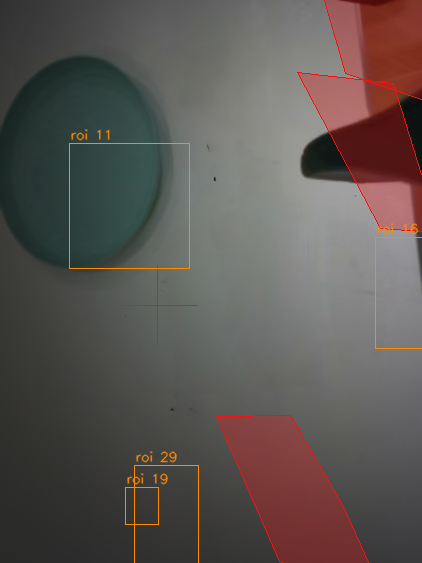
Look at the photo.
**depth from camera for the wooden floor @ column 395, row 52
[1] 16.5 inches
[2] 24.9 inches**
[1]

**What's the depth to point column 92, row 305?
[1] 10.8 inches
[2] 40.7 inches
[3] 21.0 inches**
[3]

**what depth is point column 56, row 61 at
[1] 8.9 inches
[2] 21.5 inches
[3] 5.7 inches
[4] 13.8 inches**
[2]

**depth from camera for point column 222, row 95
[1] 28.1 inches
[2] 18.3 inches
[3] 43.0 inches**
[2]

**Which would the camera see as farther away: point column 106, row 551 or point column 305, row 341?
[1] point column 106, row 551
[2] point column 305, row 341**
[1]

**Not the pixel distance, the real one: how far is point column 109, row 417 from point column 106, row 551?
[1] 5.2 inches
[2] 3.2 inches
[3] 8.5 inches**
[1]

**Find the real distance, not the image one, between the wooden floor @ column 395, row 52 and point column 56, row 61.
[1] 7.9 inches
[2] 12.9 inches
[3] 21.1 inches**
[2]

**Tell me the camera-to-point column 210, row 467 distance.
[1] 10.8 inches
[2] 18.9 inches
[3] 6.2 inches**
[2]

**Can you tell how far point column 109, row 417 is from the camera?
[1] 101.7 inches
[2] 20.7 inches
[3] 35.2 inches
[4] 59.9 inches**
[2]

